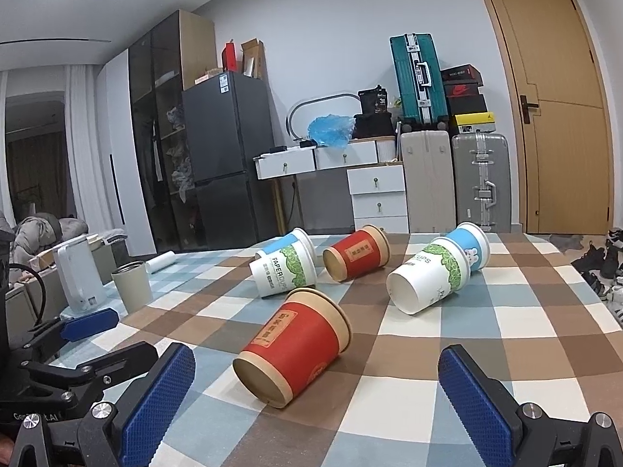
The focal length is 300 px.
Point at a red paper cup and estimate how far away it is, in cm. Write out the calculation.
Pixel: (309, 332)
Edges: (265, 324), (321, 371)
Size in the image = sqrt((321 - 265)^2 + (371 - 324)^2) = 73 px
Real size ≈ 5.9 cm
Distance from the camera = focal length * real size / size in the image = 300 * 5.9 / 73 = 24.2 cm
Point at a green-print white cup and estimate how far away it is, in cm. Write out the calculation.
Pixel: (288, 269)
Edges: (255, 282), (312, 260)
Size in the image = sqrt((312 - 255)^2 + (282 - 260)^2) = 61 px
Real size ≈ 8.5 cm
Distance from the camera = focal length * real size / size in the image = 300 * 8.5 / 61 = 41.8 cm
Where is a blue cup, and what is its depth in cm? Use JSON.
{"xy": [467, 236], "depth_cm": 36.7}
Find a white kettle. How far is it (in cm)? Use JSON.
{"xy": [79, 275], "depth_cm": 68.1}
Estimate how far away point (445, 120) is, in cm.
148.9
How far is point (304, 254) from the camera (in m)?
0.41
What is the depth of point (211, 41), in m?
2.09
